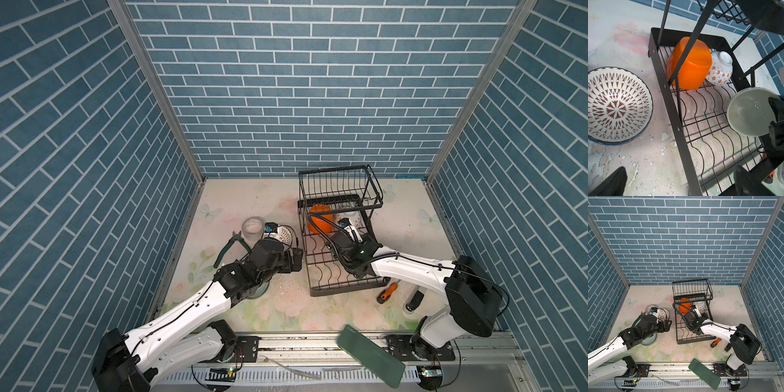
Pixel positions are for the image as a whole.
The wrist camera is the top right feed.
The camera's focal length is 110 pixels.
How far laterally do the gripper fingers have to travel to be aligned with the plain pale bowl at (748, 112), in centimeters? Roughly 19.1 cm right for the plain pale bowl at (748, 112).
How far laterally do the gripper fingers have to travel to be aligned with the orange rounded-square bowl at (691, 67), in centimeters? Roughly 3.3 cm right for the orange rounded-square bowl at (691, 67).
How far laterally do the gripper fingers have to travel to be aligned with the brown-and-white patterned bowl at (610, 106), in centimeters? Roughly 12.8 cm left for the brown-and-white patterned bowl at (610, 106).
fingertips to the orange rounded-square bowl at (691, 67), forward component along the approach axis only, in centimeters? 20.4 cm from the fingertips.
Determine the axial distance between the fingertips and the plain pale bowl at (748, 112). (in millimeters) 194 mm.
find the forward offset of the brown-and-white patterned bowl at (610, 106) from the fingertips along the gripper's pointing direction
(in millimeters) Something like 127 mm.
